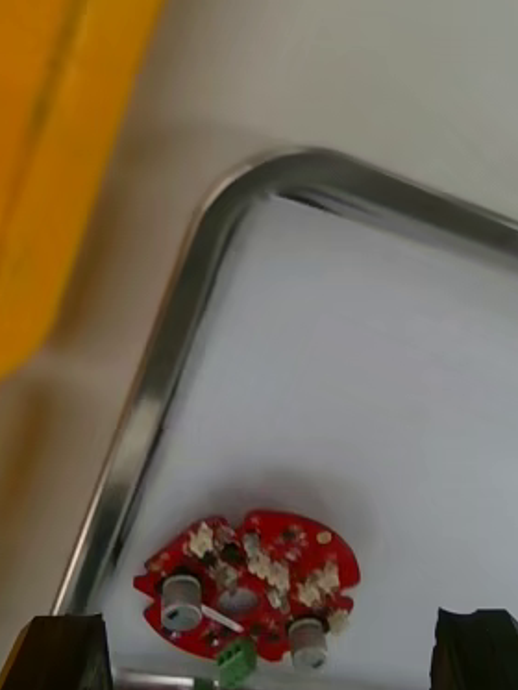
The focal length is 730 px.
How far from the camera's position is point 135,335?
0.27m

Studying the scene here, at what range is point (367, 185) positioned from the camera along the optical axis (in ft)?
0.78

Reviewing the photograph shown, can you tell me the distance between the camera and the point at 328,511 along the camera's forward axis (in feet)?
1.04

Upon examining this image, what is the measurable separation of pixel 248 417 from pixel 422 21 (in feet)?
0.53

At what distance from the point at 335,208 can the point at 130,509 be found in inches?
5.54

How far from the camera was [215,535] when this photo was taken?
0.966 feet

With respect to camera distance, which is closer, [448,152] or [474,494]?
[448,152]

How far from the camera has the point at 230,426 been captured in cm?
29.1

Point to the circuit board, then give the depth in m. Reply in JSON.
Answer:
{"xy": [248, 589], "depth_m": 0.312}

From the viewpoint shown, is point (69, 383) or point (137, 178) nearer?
point (137, 178)

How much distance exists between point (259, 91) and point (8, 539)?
0.20m

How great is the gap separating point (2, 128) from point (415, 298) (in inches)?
6.43

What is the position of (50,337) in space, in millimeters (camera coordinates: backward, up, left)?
(-265, 3, 75)

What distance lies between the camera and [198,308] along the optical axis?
24.9 cm

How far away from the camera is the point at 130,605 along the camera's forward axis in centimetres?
31.4

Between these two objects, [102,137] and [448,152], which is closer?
[102,137]

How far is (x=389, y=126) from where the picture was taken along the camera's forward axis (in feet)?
0.86

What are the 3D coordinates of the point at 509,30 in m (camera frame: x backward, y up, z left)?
(-0.256, 0.115, -0.092)
